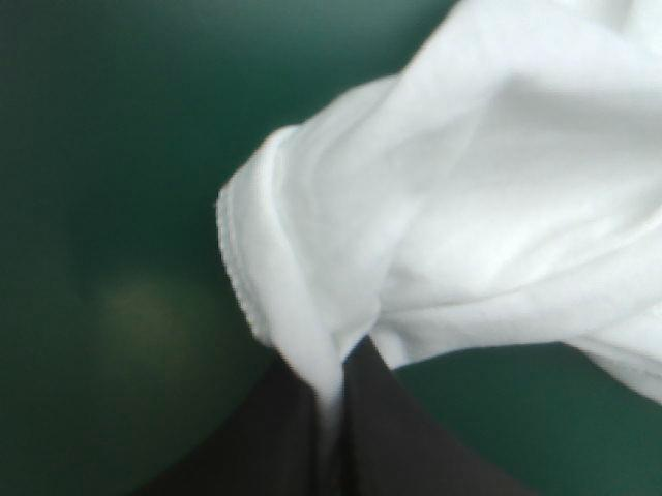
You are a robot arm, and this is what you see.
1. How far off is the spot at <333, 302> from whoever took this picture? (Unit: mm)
Around 112mm.
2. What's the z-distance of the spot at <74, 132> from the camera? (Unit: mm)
Around 110mm.
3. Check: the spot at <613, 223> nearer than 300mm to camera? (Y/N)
Y.
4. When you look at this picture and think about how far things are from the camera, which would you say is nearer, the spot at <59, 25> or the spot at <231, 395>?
The spot at <59, 25>.
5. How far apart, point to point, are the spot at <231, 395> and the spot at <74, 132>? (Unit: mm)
Around 74mm.
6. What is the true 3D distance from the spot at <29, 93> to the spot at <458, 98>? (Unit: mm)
Around 90mm.
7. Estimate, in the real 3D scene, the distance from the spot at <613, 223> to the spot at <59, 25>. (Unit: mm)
Around 128mm.
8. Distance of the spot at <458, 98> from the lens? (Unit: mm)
Around 111mm.
